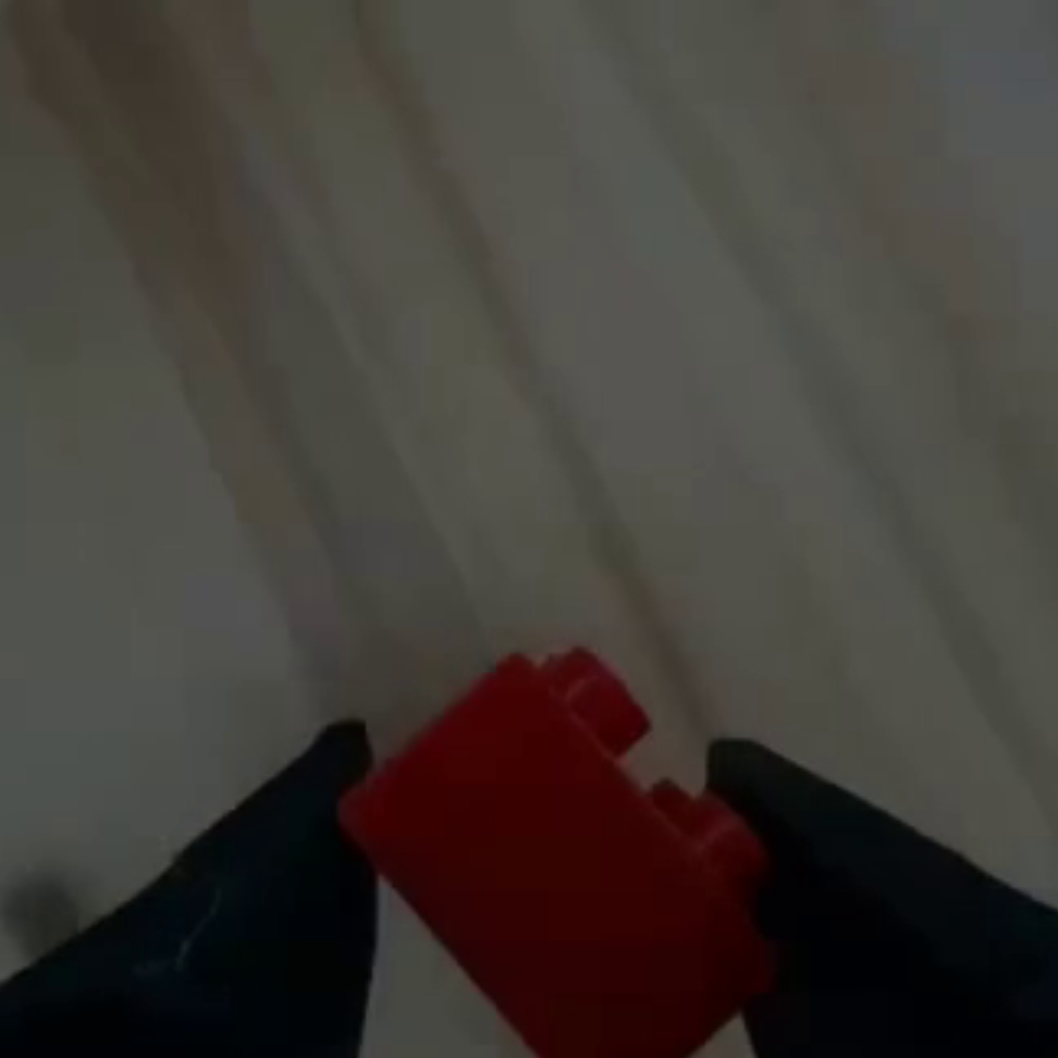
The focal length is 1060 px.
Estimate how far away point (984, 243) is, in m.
0.15
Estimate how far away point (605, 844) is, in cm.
8.3
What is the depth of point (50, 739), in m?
0.17
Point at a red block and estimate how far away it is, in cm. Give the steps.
Pixel: (579, 880)
Opposite edges: (446, 715), (717, 1028)
Apparent size = sqrt((717 - 446)^2 + (1028 - 715)^2) = 414 px
Physical size ≈ 3.2 cm
Distance from the camera = focal length * physical size / apparent size = 1060 * 3.2 / 414 = 8.2 cm
